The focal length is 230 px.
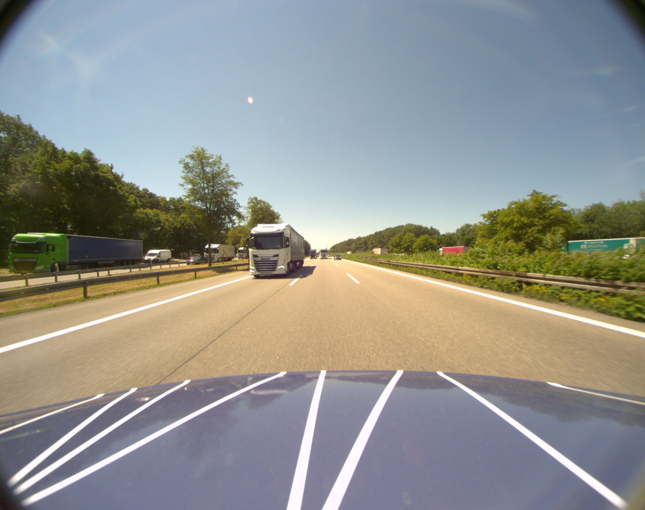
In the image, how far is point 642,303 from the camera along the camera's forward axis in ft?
15.3

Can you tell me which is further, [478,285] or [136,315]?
[478,285]

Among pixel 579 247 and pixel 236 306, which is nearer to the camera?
pixel 236 306

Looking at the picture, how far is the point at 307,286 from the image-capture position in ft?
38.9

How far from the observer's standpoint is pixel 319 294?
9.34 metres

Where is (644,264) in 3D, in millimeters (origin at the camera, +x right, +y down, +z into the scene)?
(7463, 169, 5278)

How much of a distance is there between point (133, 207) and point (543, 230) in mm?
63666

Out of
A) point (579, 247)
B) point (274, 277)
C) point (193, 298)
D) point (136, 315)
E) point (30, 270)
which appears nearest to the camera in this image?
point (136, 315)

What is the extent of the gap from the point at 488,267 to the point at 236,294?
11.5 metres

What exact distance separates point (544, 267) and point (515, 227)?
33.1m

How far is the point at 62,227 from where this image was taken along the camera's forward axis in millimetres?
30860

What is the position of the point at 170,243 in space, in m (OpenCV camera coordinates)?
(-40.70, -3.62, 60.23)

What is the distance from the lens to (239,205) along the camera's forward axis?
2869cm

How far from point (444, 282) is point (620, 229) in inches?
3423

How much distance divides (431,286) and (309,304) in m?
6.21

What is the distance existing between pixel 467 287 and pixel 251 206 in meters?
44.7

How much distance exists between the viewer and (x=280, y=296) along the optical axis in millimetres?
9152

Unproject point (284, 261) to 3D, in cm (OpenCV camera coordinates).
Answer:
(-269, 25, 1555)

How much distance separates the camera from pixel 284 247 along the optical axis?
50.9 ft

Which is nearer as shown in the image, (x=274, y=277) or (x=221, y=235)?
(x=274, y=277)

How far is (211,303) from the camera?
8.12 m

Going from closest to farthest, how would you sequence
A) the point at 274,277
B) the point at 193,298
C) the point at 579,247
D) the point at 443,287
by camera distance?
the point at 193,298
the point at 443,287
the point at 274,277
the point at 579,247

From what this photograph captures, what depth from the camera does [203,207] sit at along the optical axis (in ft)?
88.2
